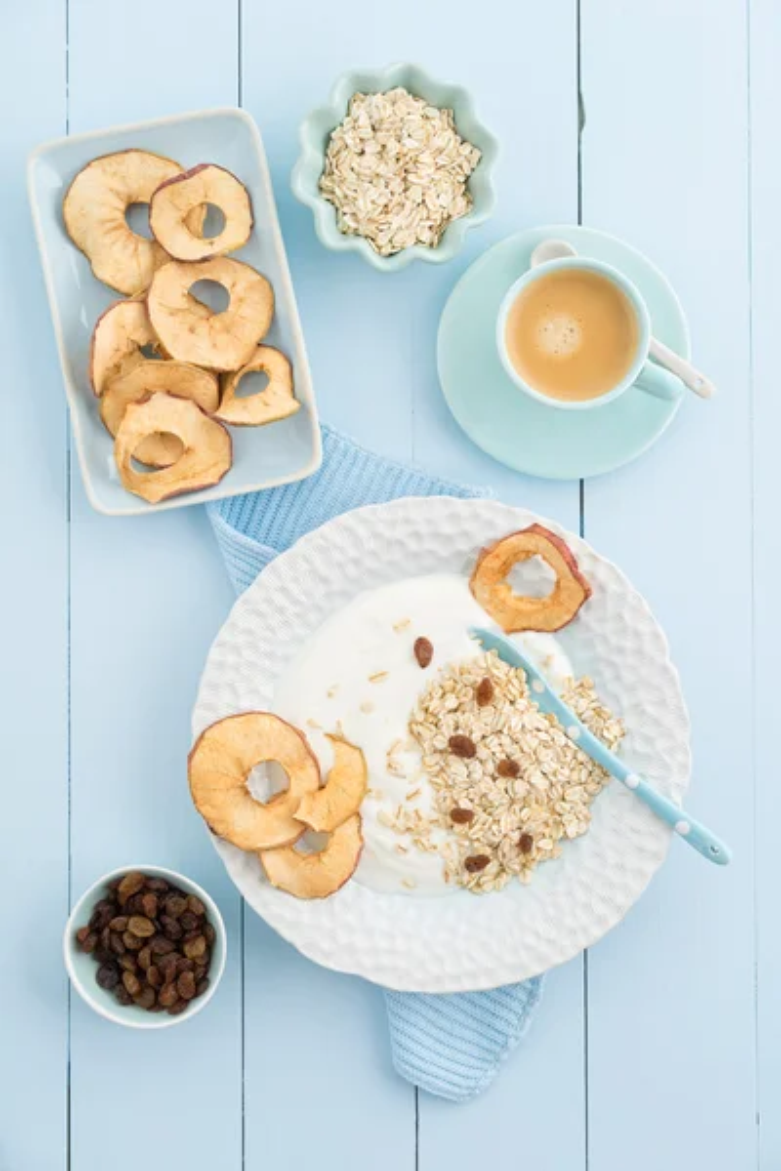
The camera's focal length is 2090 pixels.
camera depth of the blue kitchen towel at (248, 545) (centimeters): 114.7
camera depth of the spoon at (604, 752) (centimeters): 112.8
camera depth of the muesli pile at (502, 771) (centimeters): 112.8
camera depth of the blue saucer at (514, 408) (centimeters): 116.4
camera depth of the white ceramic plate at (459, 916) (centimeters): 114.5
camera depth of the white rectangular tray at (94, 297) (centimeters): 115.6
